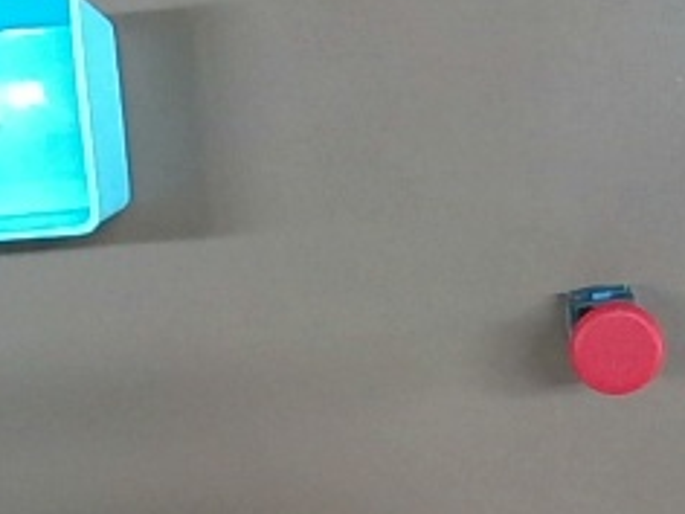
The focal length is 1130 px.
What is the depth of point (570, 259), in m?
0.538
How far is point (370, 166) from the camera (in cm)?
54.0
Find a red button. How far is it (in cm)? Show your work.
Pixel: (616, 341)
Edges: (570, 348), (663, 348)
Apparent size = 663 − 570 = 93 px
Real size ≈ 3.8 cm
Depth = focal length × real size / apparent size = 1130 × 3.8 / 93 = 46.2 cm
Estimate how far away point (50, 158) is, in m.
0.552
